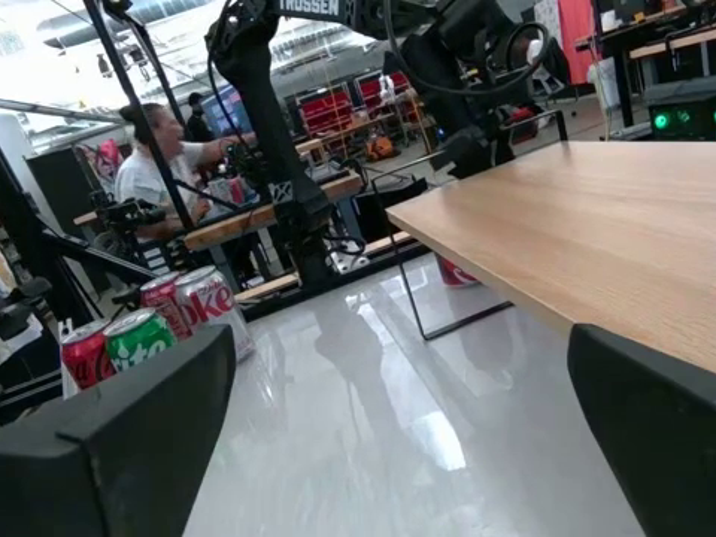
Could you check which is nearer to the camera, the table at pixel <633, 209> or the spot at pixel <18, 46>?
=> the table at pixel <633, 209>
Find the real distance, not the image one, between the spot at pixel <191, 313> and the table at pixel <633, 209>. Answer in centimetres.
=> 50.1 cm
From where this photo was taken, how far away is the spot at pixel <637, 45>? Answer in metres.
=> 3.598 m
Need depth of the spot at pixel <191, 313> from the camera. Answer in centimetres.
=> 60.5 cm
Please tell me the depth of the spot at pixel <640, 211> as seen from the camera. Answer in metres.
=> 0.272 m
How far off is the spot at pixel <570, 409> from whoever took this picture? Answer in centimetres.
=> 35.5 cm
